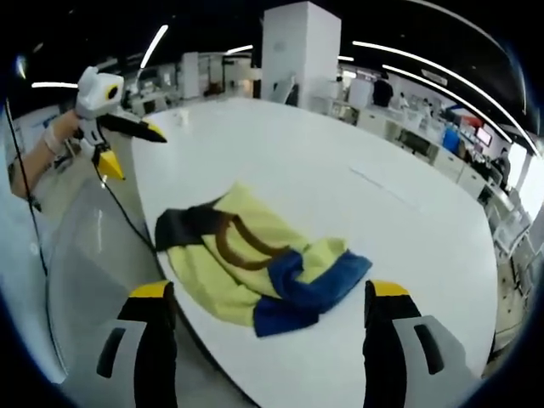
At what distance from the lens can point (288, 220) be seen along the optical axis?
35.6cm

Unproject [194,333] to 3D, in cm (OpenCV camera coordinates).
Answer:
(-10.3, 17.7, 18.8)

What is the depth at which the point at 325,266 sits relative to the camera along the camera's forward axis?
0.786 feet

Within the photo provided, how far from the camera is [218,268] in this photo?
0.27m

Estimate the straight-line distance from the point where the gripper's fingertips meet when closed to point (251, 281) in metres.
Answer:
0.12

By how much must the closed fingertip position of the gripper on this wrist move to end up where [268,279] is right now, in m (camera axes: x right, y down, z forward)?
(-0.012, 0.045, 0.105)

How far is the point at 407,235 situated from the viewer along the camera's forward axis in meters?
0.33

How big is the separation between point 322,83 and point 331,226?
277.5 centimetres

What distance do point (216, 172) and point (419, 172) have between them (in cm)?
84.0

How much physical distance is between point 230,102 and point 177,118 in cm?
59.7

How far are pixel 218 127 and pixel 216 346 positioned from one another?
880 mm

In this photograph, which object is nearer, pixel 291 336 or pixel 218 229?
pixel 291 336

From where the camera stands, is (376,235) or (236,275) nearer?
(236,275)

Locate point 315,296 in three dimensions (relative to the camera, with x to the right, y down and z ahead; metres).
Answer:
(0.059, 0.113, 0.200)

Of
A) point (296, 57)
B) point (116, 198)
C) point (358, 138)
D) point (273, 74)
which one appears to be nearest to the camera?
point (116, 198)

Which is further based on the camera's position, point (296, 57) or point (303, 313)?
point (296, 57)

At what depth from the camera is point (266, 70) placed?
267.8 cm

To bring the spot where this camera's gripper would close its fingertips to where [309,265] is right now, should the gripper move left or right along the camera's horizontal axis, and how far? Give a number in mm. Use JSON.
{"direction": "right", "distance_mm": 46}

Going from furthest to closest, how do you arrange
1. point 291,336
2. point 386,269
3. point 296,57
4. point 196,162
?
point 296,57 > point 196,162 > point 386,269 > point 291,336

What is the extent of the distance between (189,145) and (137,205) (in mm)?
352

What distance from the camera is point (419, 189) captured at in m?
0.49

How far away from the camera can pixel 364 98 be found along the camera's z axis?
6.107ft

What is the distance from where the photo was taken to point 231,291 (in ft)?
0.76

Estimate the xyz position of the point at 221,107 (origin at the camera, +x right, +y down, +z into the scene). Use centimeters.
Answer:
(-36.9, -76.8, 123.9)

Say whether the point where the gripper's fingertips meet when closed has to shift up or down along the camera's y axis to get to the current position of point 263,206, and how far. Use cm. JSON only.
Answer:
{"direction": "up", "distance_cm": 5.4}

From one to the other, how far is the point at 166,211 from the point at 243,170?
24.2cm

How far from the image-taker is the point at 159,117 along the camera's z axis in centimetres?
113.1
